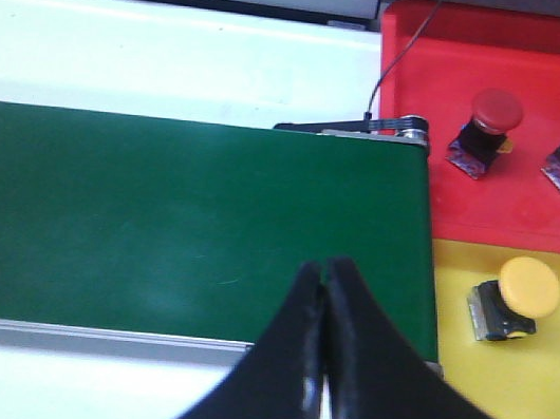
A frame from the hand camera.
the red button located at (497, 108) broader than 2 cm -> Yes.
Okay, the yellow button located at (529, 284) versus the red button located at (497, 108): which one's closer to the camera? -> The yellow button.
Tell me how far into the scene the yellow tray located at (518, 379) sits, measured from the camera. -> Approximately 35.7 cm.
